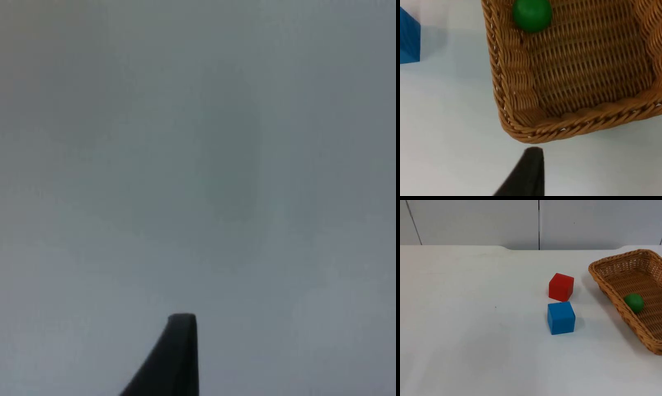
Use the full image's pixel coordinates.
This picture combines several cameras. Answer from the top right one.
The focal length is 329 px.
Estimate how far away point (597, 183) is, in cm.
34.0
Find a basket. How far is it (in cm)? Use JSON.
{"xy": [501, 66], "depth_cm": 31.6}
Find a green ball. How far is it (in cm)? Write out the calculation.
Location: (532, 12)
Opposite edges: (512, 11), (552, 11)
Apparent span = 552 - 512 = 40 px
True span ≈ 4.3 cm
Depth = focal length × true span / apparent span = 329 × 4.3 / 40 = 35.4 cm
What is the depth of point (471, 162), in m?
0.36
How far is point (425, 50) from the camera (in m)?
0.40
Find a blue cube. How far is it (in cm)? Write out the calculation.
Location: (401, 35)
Opposite edges: (403, 8), (403, 63)
Apparent span = 63 - 8 = 55 px
True span ≈ 6.3 cm
Depth = focal length × true span / apparent span = 329 × 6.3 / 55 = 37.7 cm
